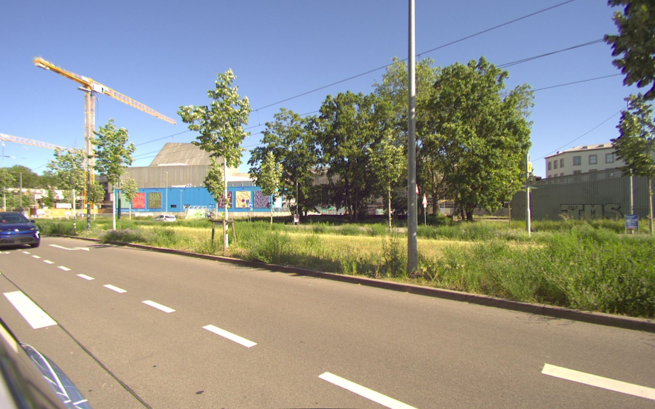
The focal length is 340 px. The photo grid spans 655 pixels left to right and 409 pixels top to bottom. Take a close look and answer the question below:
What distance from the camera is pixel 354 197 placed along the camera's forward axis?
40693 mm

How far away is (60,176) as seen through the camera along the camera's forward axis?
2194 centimetres

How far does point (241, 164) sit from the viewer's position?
12.1 m

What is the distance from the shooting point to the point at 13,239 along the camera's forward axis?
14630 millimetres

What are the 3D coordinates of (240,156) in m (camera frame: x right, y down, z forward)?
(-2.88, -1.59, 12.01)

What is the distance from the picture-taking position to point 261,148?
4384 cm

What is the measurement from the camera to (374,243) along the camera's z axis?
13.7 meters

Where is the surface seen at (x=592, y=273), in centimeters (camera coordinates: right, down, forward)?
(363, 92, 459)

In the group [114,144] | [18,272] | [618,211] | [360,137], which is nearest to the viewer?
[18,272]

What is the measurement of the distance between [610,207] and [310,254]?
1280 inches

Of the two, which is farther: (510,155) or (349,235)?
(510,155)

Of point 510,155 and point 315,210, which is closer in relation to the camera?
point 510,155

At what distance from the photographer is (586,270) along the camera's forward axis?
4.87 meters

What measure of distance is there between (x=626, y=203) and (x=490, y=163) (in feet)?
36.9

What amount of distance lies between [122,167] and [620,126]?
22871 millimetres

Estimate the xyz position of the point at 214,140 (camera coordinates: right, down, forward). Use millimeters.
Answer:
(-3618, -2062, 11431)

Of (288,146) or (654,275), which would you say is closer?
(654,275)

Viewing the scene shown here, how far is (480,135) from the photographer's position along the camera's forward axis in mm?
33025

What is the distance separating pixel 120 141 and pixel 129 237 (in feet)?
17.5

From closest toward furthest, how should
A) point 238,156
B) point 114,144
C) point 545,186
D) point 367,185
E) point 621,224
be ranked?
point 238,156
point 114,144
point 621,224
point 545,186
point 367,185

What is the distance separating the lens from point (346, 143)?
1541 inches

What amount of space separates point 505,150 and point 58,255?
30483 mm

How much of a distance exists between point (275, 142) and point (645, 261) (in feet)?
129
